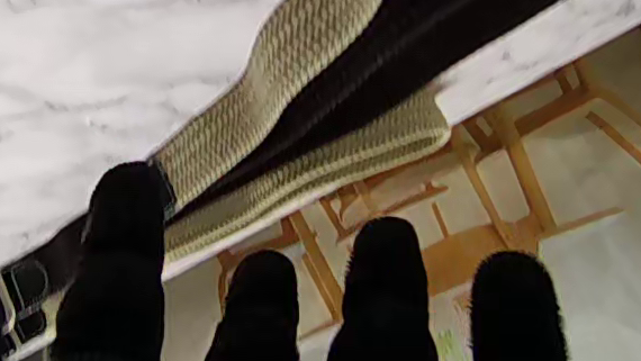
### From where this photo was taken, how far away is the point at (132, 143)?
A) 5.8in
B) 2.8in
C) 12.0in
D) 24.6in
C

### From where this photo was taken, how far away is the point at (93, 63)?
A) 2.3in
B) 4.5in
C) 8.7in
C

### From where this photo was taken, how far away is the point at (594, 117)?
A) 41.4in
B) 29.3in
C) 14.6in
D) 20.7in
B

### From where this photo was taken, how far away is the point at (490, 172)?
A) 18.2in
B) 11.1in
C) 6.7in
D) 30.1in
D

### From where this photo was taken, how far away is the point at (273, 86)?
A) 17.9in
B) 10.2in
C) 5.8in
B

### From where this photo was taken, how far away is the point at (344, 244)?
A) 61.6in
B) 31.7in
C) 8.4in
D) 16.3in
B

### The point at (336, 26) is how far from the camera?
A) 0.8in
B) 8.9in
C) 4.1in
D) 1.9in
B

